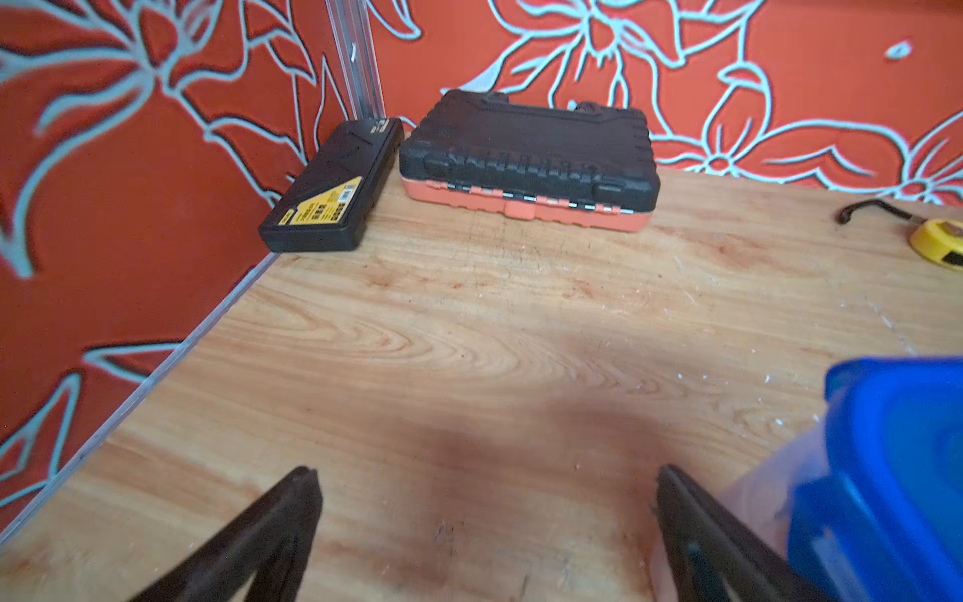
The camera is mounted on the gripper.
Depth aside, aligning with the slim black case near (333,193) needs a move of 16 cm to the left and 1 cm up.
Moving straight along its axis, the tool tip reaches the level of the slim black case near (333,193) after 30 cm.
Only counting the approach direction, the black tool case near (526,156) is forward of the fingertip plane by 30 cm.
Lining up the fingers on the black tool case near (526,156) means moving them 4 cm to the right and 5 cm up.
